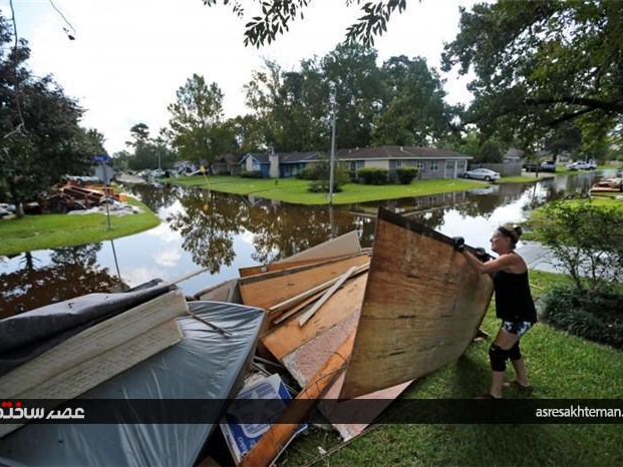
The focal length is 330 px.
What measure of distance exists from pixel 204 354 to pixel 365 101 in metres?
43.7

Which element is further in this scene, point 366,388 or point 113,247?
point 113,247

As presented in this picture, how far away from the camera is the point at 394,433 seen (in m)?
2.84

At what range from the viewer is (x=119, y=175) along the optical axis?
63776 mm

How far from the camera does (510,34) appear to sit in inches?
353

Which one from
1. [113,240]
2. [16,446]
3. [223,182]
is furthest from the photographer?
[223,182]

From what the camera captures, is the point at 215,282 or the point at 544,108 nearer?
the point at 215,282

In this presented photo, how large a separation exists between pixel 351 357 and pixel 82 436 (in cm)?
178

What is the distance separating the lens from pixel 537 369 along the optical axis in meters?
3.58

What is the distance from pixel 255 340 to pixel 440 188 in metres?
25.8

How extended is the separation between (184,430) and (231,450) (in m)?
0.54

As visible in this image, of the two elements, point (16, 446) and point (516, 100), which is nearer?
point (16, 446)

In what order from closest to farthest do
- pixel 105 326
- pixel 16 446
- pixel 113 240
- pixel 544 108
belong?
1. pixel 16 446
2. pixel 105 326
3. pixel 544 108
4. pixel 113 240

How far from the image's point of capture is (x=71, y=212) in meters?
17.1

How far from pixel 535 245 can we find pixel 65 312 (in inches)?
407

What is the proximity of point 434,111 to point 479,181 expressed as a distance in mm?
24628

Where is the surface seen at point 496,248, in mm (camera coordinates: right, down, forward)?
(1689, 132, 2997)

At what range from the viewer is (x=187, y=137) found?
46.3m

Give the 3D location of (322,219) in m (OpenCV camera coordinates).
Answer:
(0.50, -0.61, 14.74)

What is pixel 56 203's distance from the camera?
17976mm

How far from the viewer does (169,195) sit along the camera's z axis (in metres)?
28.3

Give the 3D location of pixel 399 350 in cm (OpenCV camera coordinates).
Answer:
(68, 89, 251)

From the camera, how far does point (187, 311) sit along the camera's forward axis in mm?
2971
